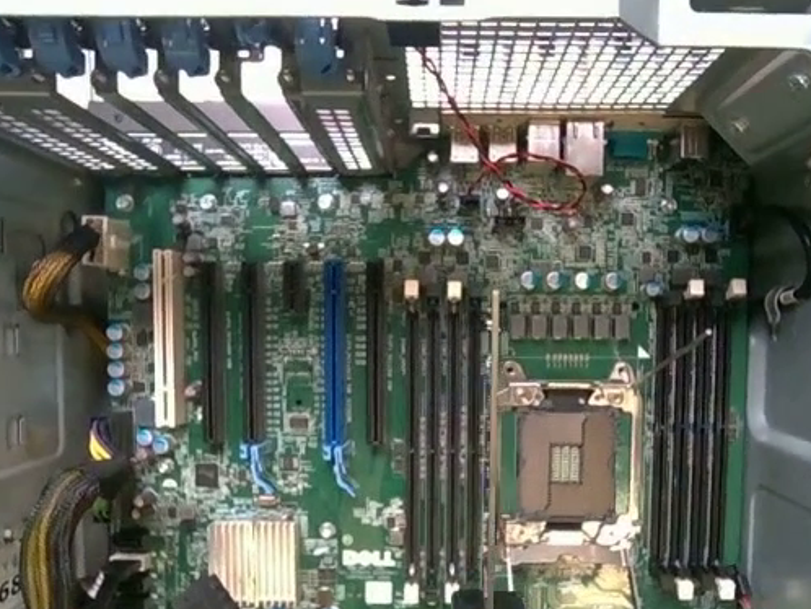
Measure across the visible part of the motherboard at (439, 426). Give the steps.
Real span ≈ 30.4 cm
Edges: (138, 454), (743, 399)
Span in the image = √((743 − 138)² + (454 − 399)²) = 607 px
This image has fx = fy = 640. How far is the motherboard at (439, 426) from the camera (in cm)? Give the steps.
Depth = focal length × real span / span in the image = 640 × 30.4 / 607 = 32.1 cm
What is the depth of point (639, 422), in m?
0.325
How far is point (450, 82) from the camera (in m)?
0.251
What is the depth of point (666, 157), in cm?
31.4
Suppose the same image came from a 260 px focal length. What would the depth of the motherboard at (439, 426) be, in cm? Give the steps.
Depth = focal length × real span / span in the image = 260 × 30.4 / 607 = 13.0 cm
